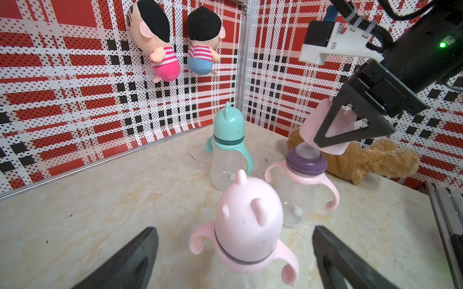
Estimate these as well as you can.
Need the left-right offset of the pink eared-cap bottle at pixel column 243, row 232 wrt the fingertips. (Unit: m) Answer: Right 0.008 m
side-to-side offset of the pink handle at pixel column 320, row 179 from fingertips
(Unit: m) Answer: Right 0.146 m
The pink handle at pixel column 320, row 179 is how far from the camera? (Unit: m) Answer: About 0.274 m
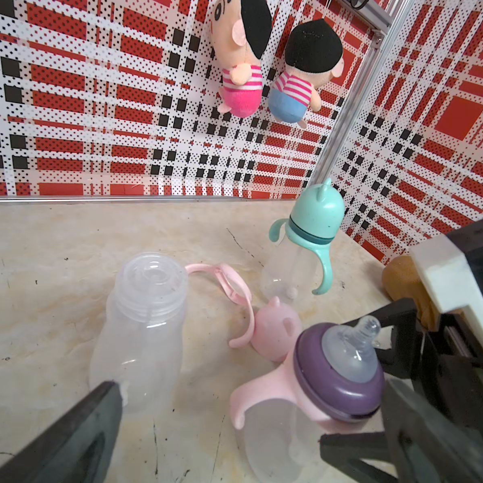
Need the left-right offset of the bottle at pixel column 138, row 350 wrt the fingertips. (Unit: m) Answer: Left 0.085 m
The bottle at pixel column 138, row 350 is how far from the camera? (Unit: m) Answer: About 0.210 m
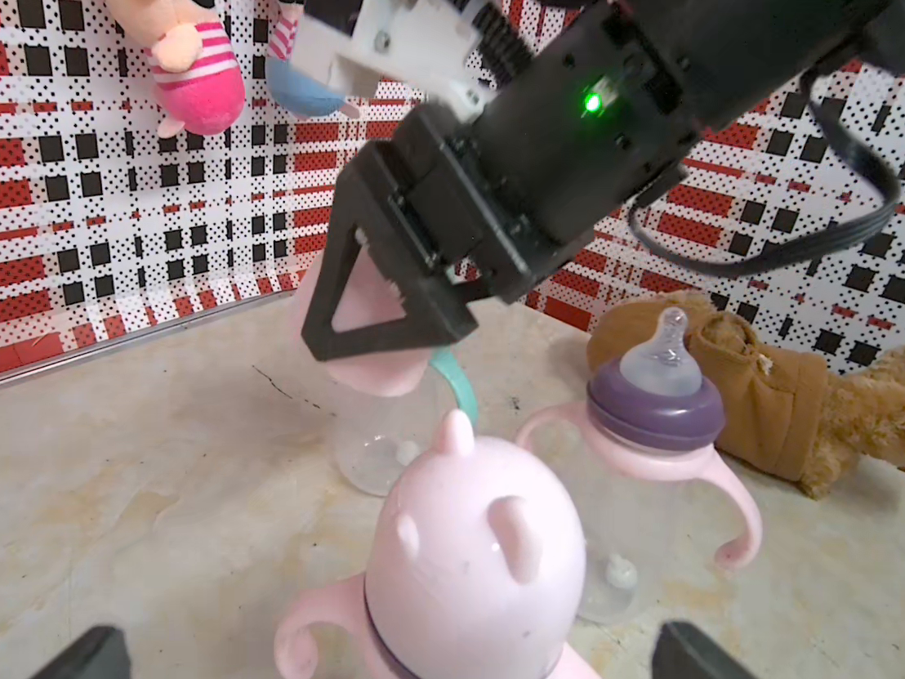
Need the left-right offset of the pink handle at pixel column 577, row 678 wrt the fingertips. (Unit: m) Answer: Right 0.063 m
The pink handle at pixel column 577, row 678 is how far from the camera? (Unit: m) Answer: About 0.182 m
